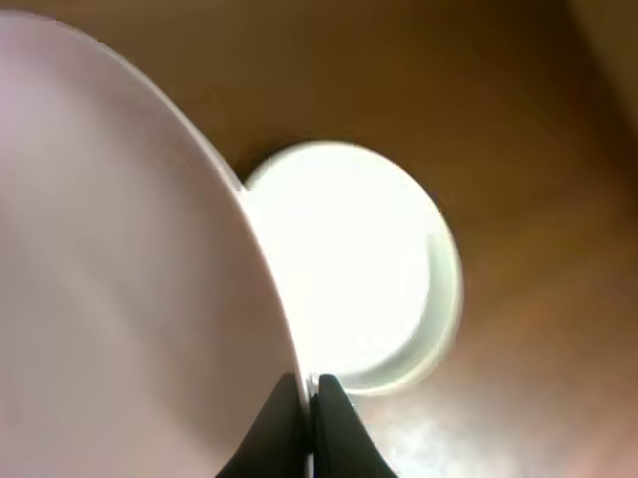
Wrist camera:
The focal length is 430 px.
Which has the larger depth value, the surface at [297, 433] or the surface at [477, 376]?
The surface at [477, 376].
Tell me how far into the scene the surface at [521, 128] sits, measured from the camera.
Approximately 48.8 centimeters.
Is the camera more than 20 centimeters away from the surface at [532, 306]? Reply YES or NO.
YES.
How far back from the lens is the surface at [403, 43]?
Approximately 44.3 centimeters.
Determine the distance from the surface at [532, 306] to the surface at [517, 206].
Approximately 10.3 centimeters.
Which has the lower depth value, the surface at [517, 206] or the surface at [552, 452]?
The surface at [552, 452].
